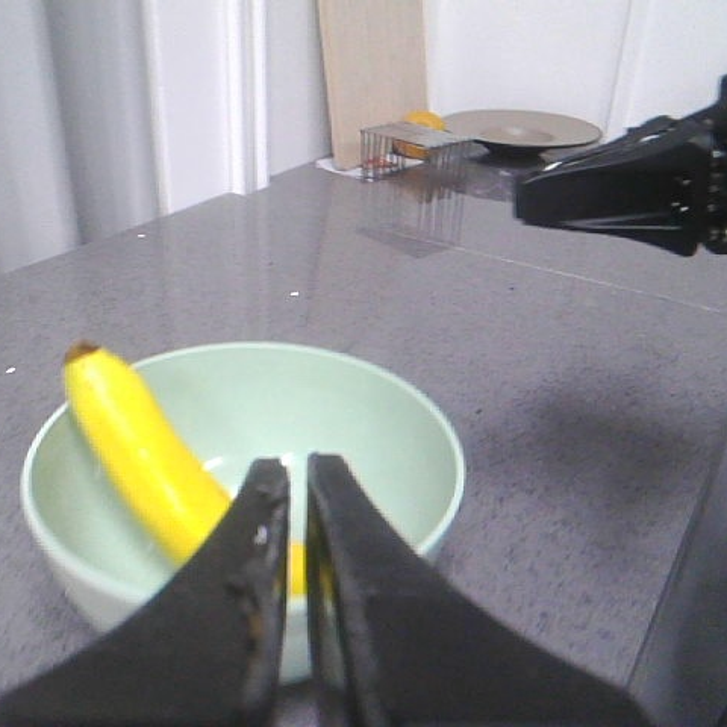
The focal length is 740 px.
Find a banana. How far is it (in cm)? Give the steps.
Pixel: (165, 485)
Endpoints: (105, 470), (169, 423)
Span in the image = √((169 - 105)² + (470 - 423)²) = 79 px
Actual span ≈ 3.6 cm
Depth = focal length × actual span / span in the image = 740 × 3.6 / 79 = 33.7 cm
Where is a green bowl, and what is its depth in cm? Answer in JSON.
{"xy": [243, 402], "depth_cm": 43.2}
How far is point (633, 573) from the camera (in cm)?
42.3
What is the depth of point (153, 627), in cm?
6.7
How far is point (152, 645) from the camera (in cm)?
6.3
